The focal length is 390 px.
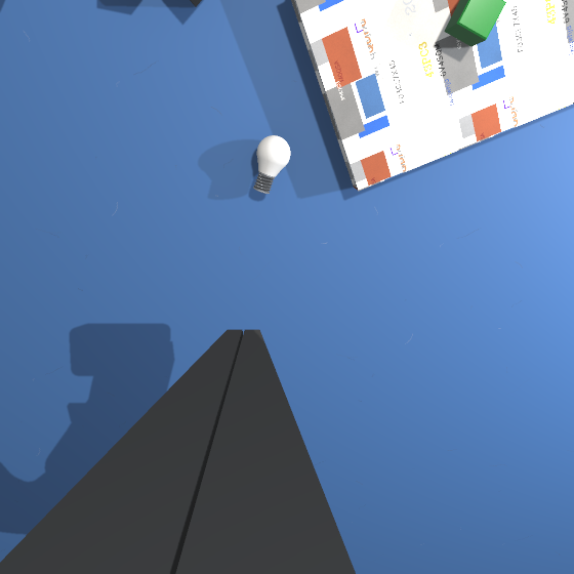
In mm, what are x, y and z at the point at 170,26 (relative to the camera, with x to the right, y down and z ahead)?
(-83, -186, 275)

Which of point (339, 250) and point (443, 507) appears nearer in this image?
point (339, 250)

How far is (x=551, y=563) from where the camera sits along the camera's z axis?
49.8cm

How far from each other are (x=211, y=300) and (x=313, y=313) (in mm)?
95

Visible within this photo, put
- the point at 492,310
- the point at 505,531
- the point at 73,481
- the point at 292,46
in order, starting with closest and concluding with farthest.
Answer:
the point at 292,46, the point at 492,310, the point at 73,481, the point at 505,531

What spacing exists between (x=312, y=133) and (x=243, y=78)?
6.5cm

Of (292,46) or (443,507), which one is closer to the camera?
(292,46)

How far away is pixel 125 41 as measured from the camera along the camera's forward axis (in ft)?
0.913

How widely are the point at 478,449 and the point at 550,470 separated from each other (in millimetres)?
95

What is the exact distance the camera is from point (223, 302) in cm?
35.6

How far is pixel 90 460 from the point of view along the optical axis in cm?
42.3

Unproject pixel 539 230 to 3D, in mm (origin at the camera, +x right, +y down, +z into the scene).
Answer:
(219, -49, 334)

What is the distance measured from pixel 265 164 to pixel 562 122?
235 millimetres

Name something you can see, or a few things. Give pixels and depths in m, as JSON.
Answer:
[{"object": "bulb", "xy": [271, 161], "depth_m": 0.287}, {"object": "cube", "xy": [474, 19], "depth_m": 0.238}, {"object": "book", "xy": [432, 77], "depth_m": 0.269}]

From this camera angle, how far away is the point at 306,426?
0.410 m

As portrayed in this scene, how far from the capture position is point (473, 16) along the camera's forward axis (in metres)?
0.238

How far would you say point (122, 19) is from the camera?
0.897 ft

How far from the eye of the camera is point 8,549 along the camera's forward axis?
1.556 feet
